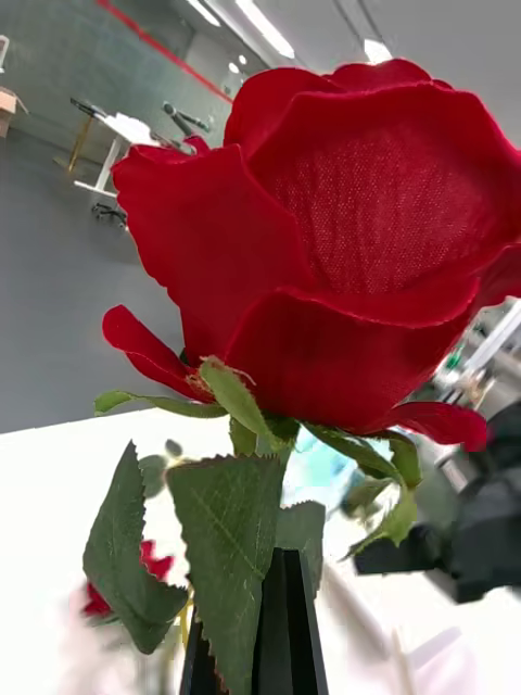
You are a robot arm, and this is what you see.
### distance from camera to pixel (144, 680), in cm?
I'd estimate 39.3 cm.

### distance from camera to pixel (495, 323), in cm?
I'd estimate 479.2 cm.

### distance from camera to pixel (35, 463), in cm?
I'd estimate 53.2 cm.

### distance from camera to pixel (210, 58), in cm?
I'd estimate 503.8 cm.

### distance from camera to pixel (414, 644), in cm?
I'd estimate 59.2 cm.

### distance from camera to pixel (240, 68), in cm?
I'd estimate 529.7 cm.

